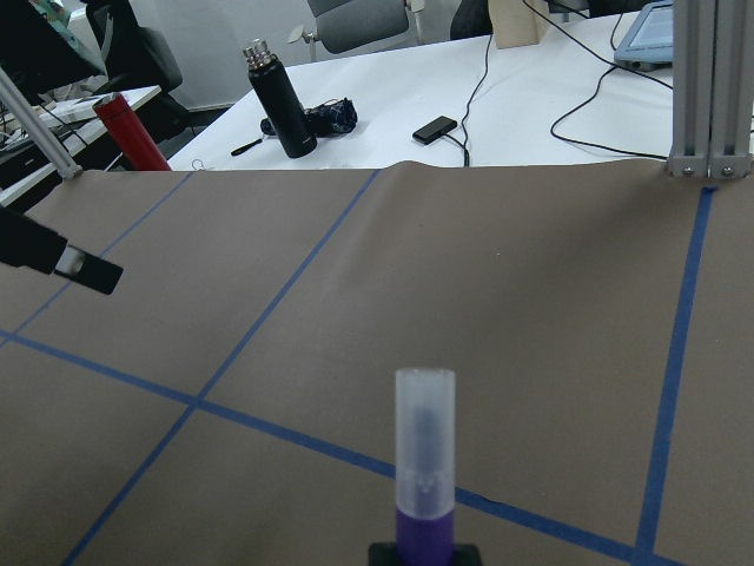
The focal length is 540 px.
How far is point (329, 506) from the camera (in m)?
0.41
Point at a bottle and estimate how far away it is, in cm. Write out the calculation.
Location: (268, 77)
Edge pixels: (251, 43), (306, 153)
Size in the image = √((306 − 251)² + (153 − 43)²) = 123 px
Physical size ≈ 22.6 cm
Distance = focal length × physical size ÷ size in the image = 540 × 22.6 ÷ 123 = 99.2 cm
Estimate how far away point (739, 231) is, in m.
0.47
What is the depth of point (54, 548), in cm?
46.2
